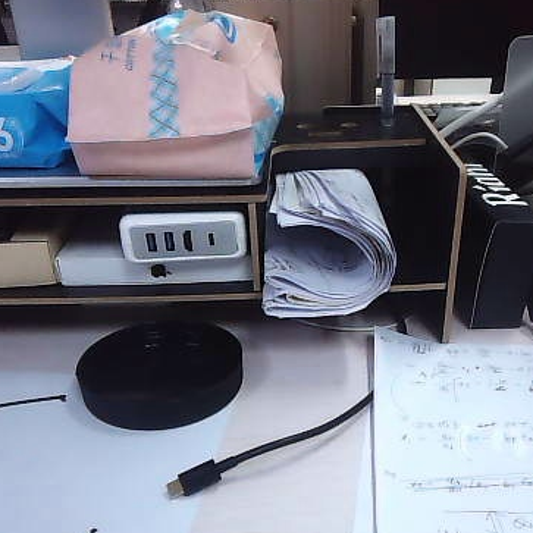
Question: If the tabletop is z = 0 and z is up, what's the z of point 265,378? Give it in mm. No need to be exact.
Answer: 0 mm

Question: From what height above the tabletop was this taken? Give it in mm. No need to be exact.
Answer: 234 mm

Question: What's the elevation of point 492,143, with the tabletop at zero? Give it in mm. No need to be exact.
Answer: 78 mm

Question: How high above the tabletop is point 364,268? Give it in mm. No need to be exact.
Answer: 65 mm

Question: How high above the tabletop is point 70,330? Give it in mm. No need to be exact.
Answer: 0 mm

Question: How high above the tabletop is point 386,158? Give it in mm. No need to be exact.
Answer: 100 mm

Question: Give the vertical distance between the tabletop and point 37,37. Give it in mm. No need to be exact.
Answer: 176 mm

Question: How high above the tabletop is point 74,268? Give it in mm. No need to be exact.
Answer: 53 mm

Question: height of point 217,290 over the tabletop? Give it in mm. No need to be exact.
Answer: 39 mm

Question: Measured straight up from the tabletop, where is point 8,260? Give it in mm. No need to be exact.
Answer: 61 mm

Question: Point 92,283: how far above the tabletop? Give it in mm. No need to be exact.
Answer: 42 mm

